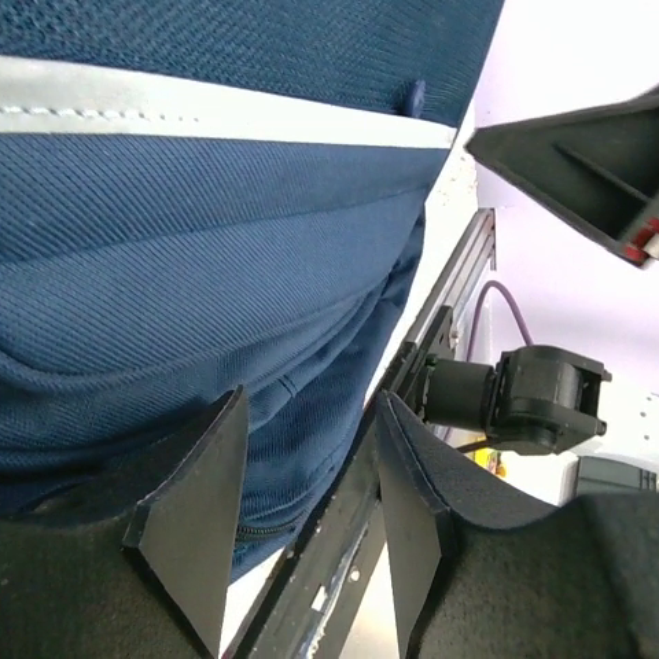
Question: How far must I translate sideways so my jaws align with the bag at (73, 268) in m?
Answer: Left: 0.039 m.

Question: I'd like the distance from the camera to the bag. (Unit: m)
Answer: 0.094 m.

